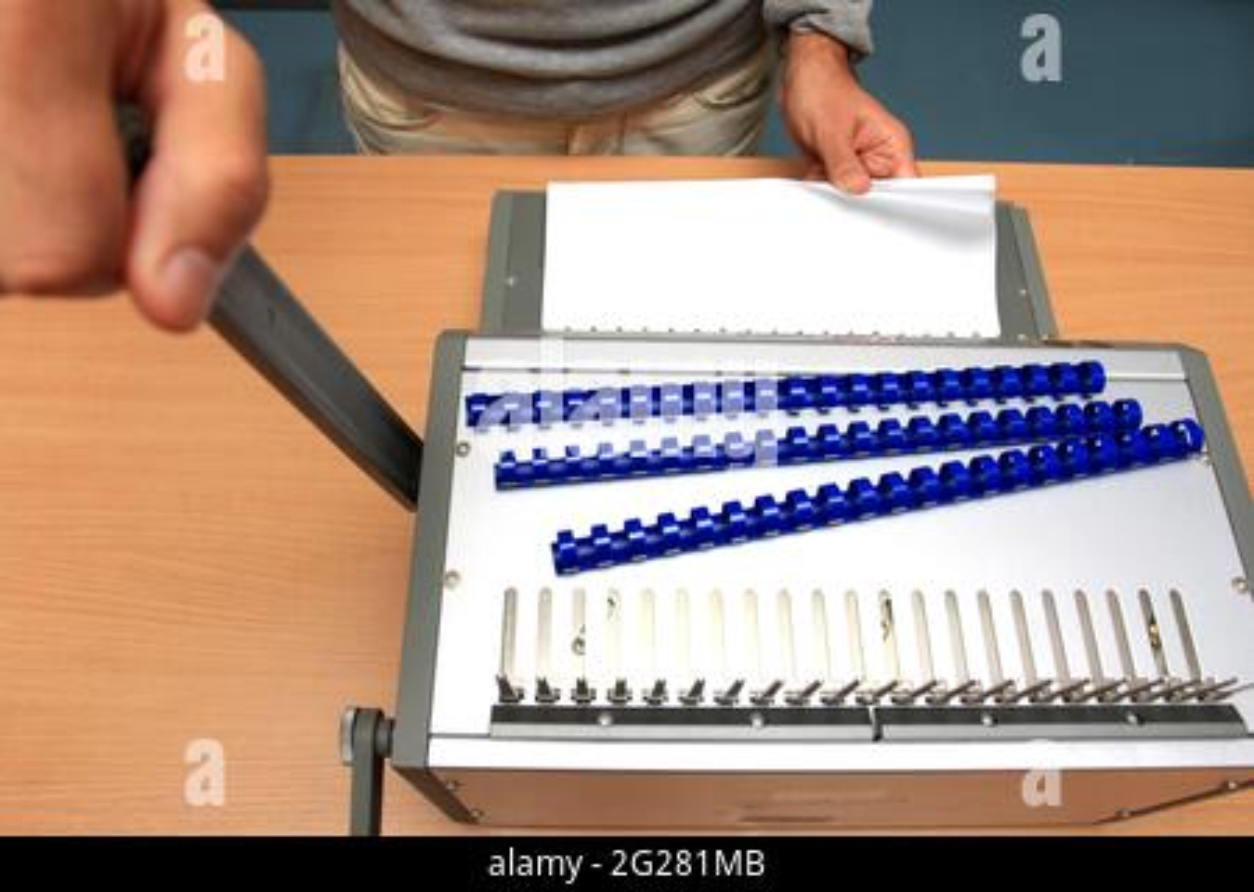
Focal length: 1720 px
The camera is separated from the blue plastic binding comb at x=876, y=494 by 88 cm.
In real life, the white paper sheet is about 27 cm long.
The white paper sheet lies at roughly 104 cm from the camera.
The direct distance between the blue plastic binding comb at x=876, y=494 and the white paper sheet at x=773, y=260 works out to 22 cm.
